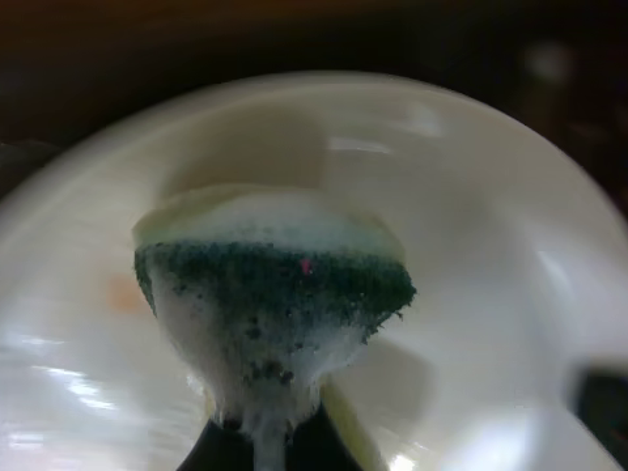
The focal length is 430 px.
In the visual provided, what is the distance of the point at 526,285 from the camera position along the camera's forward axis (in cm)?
12.9

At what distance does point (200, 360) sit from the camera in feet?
0.247

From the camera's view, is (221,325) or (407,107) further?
(407,107)

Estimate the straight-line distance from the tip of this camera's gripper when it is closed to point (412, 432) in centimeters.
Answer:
5.4

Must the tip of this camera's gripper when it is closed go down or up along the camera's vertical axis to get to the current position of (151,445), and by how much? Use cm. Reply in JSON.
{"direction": "down", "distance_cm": 1.8}

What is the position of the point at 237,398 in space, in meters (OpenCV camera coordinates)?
(-0.014, 0.029, 0.073)

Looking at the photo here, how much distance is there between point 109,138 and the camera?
0.088 m

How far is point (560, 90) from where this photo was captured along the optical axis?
126 millimetres

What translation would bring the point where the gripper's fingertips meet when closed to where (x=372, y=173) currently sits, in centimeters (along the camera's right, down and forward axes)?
(2.4, -4.9, 1.1)

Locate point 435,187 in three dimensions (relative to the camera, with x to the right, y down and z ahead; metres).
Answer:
(0.031, -0.012, 0.112)

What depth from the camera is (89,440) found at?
0.319ft

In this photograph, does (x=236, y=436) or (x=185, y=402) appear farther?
(x=185, y=402)

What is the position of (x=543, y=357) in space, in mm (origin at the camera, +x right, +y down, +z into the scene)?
(70, 37, 136)

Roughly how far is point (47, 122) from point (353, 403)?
103mm

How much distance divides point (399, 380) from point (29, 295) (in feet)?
0.316

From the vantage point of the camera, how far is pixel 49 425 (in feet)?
0.307

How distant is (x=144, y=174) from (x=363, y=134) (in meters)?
0.051

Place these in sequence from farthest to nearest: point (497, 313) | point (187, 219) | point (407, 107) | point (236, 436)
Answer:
1. point (497, 313)
2. point (407, 107)
3. point (187, 219)
4. point (236, 436)

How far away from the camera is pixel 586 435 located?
14.1 centimetres

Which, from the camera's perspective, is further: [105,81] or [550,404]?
[550,404]

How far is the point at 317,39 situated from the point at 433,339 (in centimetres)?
8.5

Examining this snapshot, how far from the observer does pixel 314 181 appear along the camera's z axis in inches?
3.99

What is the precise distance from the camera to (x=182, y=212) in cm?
8.5

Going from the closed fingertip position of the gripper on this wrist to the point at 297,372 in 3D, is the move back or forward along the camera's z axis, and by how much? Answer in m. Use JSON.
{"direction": "back", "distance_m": 0.020}

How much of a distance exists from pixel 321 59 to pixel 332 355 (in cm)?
6.9

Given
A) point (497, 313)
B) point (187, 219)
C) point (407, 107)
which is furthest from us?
point (497, 313)

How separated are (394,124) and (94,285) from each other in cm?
8.0
